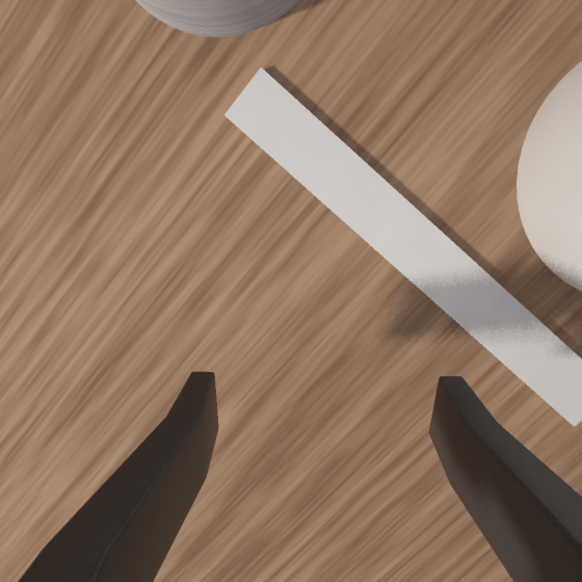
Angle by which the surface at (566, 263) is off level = 85 deg
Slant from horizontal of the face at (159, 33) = 0 deg
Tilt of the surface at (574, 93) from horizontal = 85 deg
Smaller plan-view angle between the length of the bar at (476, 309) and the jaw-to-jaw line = 40 deg
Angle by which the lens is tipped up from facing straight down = 11 deg
